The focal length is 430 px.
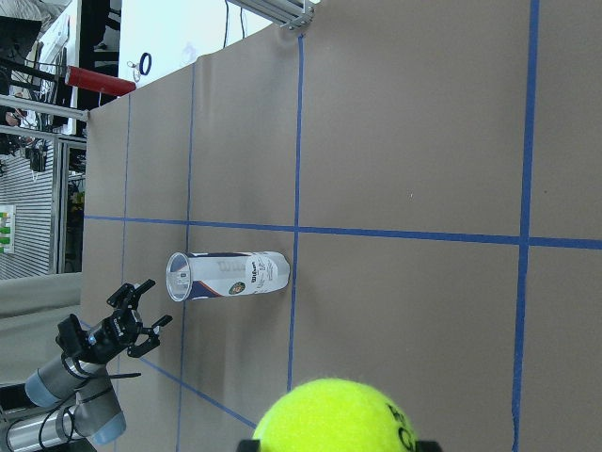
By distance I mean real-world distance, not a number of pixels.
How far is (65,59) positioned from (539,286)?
2.495 m

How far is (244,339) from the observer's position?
35.58 inches

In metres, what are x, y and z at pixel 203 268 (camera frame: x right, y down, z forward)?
(-0.152, 0.069, 0.676)

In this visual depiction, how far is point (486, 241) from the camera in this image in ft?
1.775

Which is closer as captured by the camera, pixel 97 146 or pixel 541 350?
pixel 541 350

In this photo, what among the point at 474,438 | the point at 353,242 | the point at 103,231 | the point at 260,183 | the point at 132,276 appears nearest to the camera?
the point at 474,438

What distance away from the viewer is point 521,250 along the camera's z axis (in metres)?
0.511

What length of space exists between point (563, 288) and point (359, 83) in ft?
1.368

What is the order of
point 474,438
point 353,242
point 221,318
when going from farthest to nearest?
1. point 221,318
2. point 353,242
3. point 474,438

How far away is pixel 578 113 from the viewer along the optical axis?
0.472m

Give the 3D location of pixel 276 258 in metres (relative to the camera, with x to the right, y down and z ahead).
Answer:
(-0.046, 0.062, 0.789)

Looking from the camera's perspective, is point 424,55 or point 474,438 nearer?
point 474,438

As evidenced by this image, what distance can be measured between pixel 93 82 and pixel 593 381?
1614 millimetres

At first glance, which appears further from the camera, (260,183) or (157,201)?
(157,201)

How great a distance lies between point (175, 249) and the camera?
3.707 ft

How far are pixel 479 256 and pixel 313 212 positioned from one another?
0.303 meters

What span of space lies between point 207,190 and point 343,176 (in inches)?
16.76

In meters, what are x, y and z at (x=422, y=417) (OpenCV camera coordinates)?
(0.168, 0.267, 0.598)

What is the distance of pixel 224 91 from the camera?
981mm

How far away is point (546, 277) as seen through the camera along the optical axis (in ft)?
1.608

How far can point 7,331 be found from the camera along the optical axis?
192.2 cm

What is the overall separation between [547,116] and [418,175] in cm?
17.6

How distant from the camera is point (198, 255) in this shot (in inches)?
27.14
